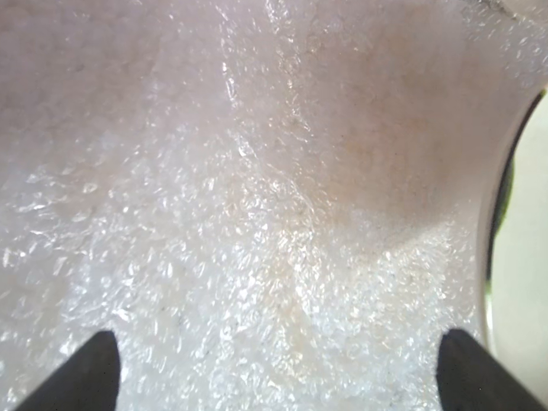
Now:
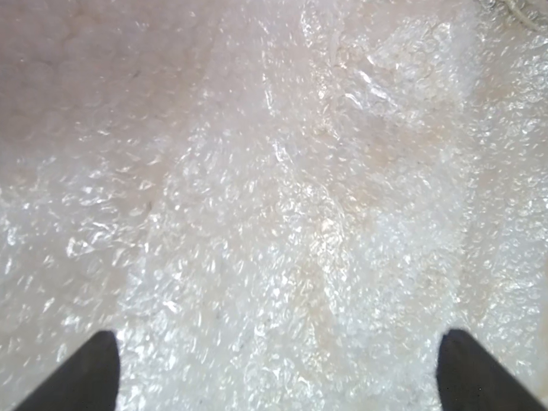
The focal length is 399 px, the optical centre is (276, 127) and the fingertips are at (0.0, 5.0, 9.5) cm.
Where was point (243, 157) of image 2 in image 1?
[201, 153]
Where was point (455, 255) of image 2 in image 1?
[440, 249]
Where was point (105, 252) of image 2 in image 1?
[45, 262]
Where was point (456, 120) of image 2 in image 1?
[439, 107]
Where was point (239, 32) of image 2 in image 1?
[193, 19]
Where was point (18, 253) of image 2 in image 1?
out of view
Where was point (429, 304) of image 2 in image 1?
[412, 301]
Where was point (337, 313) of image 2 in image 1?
[310, 313]
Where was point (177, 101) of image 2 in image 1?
[123, 96]
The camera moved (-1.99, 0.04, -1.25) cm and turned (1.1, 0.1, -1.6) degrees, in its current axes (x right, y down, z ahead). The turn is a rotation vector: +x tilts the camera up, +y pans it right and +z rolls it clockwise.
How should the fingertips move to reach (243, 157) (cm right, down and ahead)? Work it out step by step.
In image 1: (201, 153)
Lens distortion: small
Corrected for the turn = (201, 153) rotated by (-1.1, -0.1, 1.6) degrees = (199, 159)
Parallax in x = 199 − 243 = -44 px
Pixels from centre = 199 − 276 = -77 px
Depth = (focal length × move right − pixels from centre × move ahead) ÷ parallax = (399 × (-1.99) − (-77) × (-1.25)) ÷ (-44) = (-794.01 − 96.25) ÷ (-44) = -890.26 ÷ (-44) = 20.2 cm
Right of the camera = (x − centre x) × depth ÷ focal length = (243 − 276) × 20.2 ÷ 399 = -1.7 cm
Down from the camera = (y − centre y) × depth ÷ focal length = (157 − 127) × 20.2 ÷ 399 = 1.5 cm
Offset = (right, down, depth) − fingertips = (-1.7, 1.5, 20.2) − (0.0, 5.0, 9.5) = (-1.7, -3.5, 10.7) cm
Would the fingertips close on that exact spot? no
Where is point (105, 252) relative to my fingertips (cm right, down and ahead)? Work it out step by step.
In image 1: (45, 262)
Lens distortion: small
Corrected for the turn = (45, 262) rotated by (-1.1, -0.1, 1.6) degrees = (39, 264)
Parallax in x = 39 − 105 = -66 px
Pixels from centre = 39 − 276 = -237 px
Depth = (focal length × move right − pixels from centre × move ahead) ÷ parallax = (399 × (-1.99) − (-237) × (-1.25)) ÷ (-66) = (-794.01 − 296.25) ÷ (-66) = -1090.26 ÷ (-66) = 16.5 cm
Right of the camera ≈ -7.1 cm
Down from the camera ≈ 4.9 cm
Offset = (right, down, depth) − fingertips = (-7.1, 4.9, 16.5) − (0.0, 5.0, 9.5) = (-7.1, -0.1, 7.0) cm
Would the fingertips close on that exact spot? no
